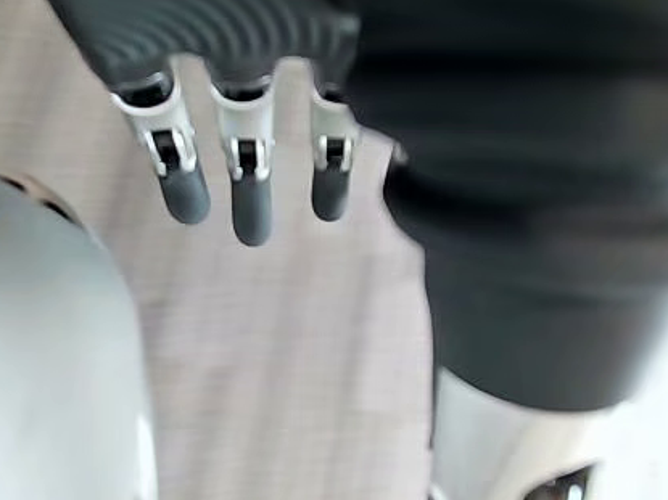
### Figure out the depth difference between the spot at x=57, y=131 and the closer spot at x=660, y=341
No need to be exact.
21 inches

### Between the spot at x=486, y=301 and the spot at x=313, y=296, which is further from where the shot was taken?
the spot at x=313, y=296

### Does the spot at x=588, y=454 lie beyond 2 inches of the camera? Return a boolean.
true

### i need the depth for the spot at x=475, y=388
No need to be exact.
3 inches

